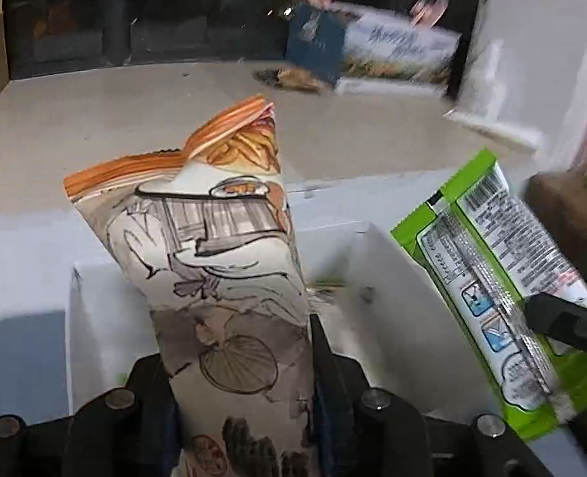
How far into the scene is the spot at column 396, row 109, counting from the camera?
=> 67.6 centimetres.
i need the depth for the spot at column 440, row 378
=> 30.7 centimetres.
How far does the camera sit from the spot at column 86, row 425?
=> 6.4 centimetres.
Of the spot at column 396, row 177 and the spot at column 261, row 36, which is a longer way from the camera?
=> The spot at column 261, row 36.
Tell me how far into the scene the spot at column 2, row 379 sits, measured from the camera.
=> 28.5 centimetres.
